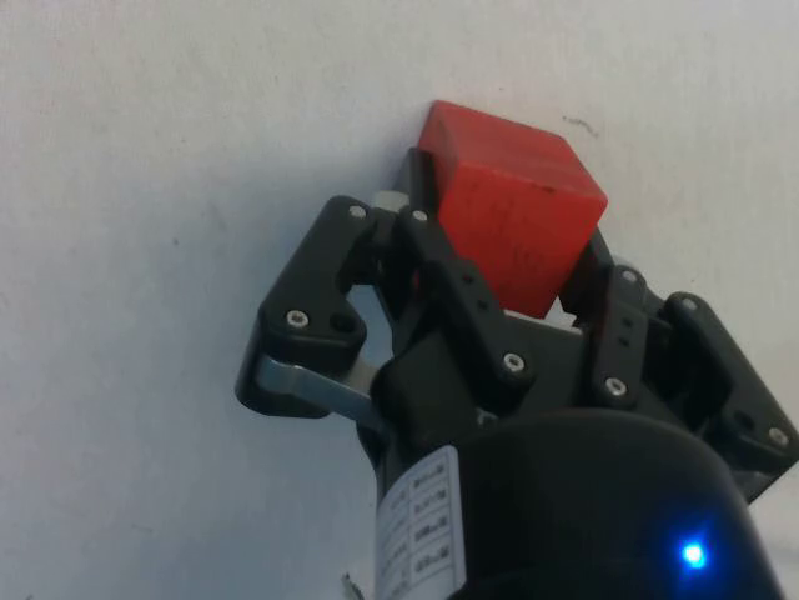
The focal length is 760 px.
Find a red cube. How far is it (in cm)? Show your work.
Pixel: (512, 208)
Edges: (434, 173), (583, 248)
Size in pixels = √((583 - 434)² + (248 - 173)²) = 167 px
Real size ≈ 4.9 cm
Distance = focal length × real size / size in pixels = 760 × 4.9 / 167 = 22.3 cm
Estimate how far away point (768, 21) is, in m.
0.254
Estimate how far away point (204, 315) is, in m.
0.285
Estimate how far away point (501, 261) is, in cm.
22.5
